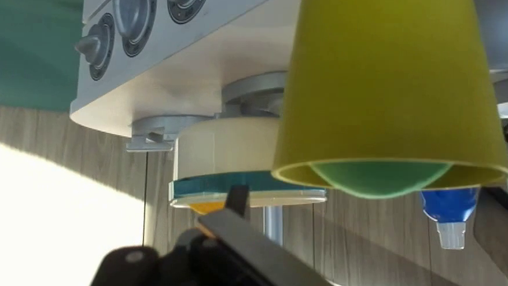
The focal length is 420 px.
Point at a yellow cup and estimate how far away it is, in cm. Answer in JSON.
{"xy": [389, 102], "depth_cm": 11.7}
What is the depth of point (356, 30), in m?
0.13
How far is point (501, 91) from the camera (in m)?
0.30
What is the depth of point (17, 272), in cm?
172.4
